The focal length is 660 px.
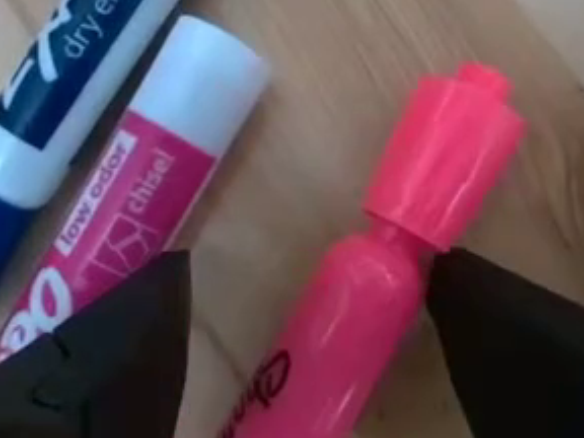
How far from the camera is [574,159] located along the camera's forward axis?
111 mm

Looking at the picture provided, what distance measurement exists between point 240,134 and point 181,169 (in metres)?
0.018

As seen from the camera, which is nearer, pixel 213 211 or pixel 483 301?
pixel 483 301

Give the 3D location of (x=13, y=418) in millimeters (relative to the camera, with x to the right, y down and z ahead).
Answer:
(-24, 17, 57)

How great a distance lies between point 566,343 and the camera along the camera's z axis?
75 millimetres

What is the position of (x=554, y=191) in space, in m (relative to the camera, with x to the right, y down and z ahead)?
(0.044, -0.005, 0.111)

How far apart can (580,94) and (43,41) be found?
3.53 inches

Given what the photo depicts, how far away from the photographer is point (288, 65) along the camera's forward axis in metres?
0.116

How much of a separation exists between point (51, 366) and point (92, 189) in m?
0.041

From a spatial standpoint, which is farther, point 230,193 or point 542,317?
point 230,193

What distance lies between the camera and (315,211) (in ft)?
0.378

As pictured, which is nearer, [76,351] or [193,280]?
[76,351]

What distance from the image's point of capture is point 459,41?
4.47 inches

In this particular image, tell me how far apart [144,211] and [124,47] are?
1.08 inches

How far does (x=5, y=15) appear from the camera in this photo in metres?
0.122

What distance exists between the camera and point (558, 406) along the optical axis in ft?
0.246

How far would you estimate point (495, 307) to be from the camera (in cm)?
8.8
